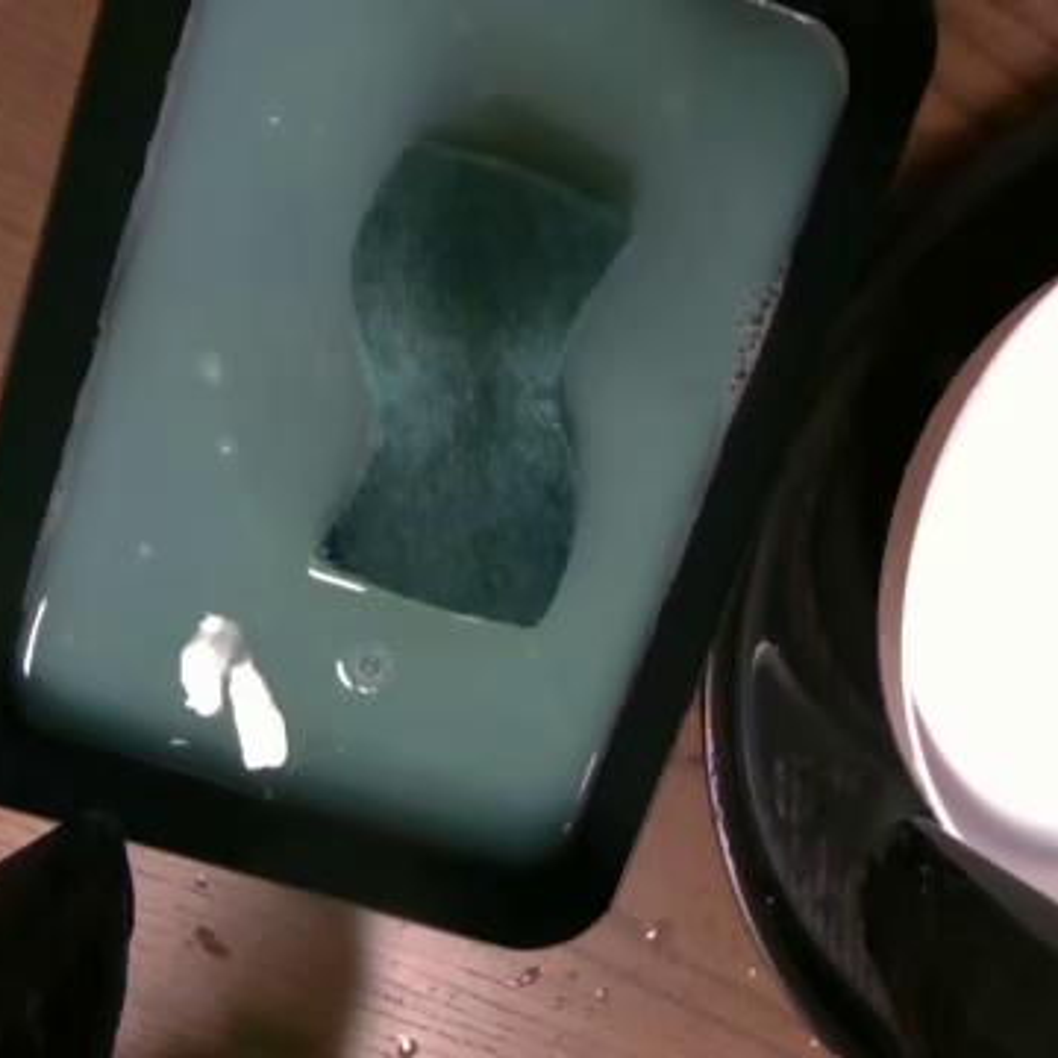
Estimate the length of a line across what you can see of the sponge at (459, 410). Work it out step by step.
True size ≈ 11.9 cm
Opposite edges: (425, 602), (505, 165)
Size in pixels = √((505 - 425)² + (602 - 165)²) = 444 px
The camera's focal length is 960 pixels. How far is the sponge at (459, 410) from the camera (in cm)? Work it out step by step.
Distance = focal length × true size / size in pixels = 960 × 11.9 / 444 = 25.7 cm
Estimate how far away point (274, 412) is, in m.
0.267
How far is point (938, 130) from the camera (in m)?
0.267
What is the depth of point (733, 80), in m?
0.258
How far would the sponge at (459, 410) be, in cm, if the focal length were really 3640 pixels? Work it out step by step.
Distance = focal length × true size / size in pixels = 3640 × 11.9 / 444 = 97.6 cm
